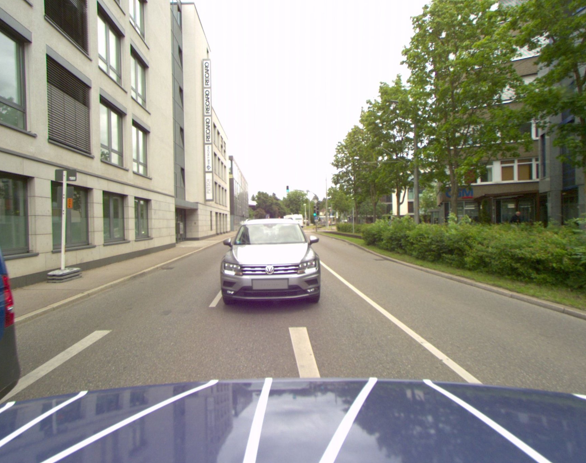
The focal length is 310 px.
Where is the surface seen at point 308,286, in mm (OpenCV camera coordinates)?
(242, 920, 5200)

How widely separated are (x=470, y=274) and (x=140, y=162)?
49.6ft

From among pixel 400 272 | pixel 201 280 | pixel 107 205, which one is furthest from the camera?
pixel 107 205

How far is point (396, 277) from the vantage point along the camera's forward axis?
967 centimetres

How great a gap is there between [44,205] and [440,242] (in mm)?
11612

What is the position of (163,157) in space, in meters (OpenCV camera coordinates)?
(-7.57, -4.27, 17.23)

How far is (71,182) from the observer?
789 cm

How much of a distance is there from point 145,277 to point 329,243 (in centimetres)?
1524

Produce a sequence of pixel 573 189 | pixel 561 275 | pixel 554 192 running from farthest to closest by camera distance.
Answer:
pixel 554 192, pixel 573 189, pixel 561 275

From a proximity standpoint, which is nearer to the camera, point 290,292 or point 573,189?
point 290,292

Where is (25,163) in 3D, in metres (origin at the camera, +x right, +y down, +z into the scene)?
(-6.72, -1.71, 7.19)

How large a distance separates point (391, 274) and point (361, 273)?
36.8 inches

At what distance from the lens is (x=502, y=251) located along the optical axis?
755 cm

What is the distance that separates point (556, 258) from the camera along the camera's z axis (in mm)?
6231

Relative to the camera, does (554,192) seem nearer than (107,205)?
No

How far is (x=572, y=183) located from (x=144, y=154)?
24.2 m

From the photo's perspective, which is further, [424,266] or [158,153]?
[158,153]

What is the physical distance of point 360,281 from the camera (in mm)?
8821

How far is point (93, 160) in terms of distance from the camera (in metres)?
10.3

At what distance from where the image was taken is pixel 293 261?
541cm

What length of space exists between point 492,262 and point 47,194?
1162cm

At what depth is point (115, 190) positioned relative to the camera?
11666 mm

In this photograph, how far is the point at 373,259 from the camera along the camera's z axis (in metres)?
14.2
